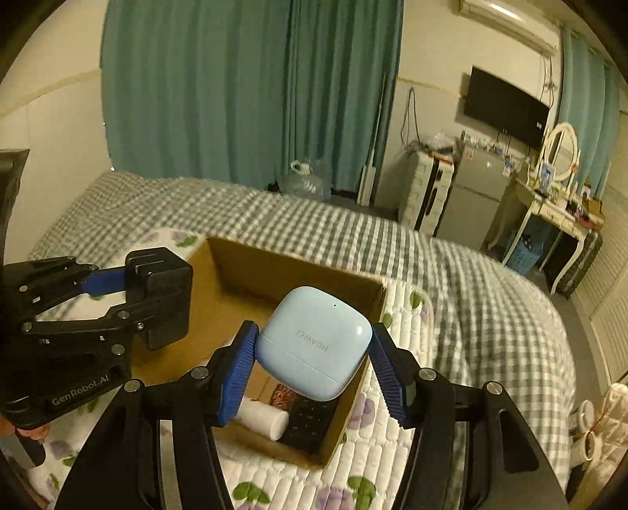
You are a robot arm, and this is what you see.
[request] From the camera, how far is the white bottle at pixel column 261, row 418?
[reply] Approx. 20.2 cm.
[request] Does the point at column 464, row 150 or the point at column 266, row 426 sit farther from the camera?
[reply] The point at column 464, row 150.
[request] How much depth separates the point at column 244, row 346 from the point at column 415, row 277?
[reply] Approx. 27.9 cm.
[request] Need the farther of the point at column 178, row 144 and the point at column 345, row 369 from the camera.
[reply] The point at column 178, row 144.
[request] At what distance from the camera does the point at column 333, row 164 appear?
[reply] Approx. 203.4 cm.
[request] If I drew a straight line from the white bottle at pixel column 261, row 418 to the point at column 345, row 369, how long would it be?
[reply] Approx. 16.3 cm.
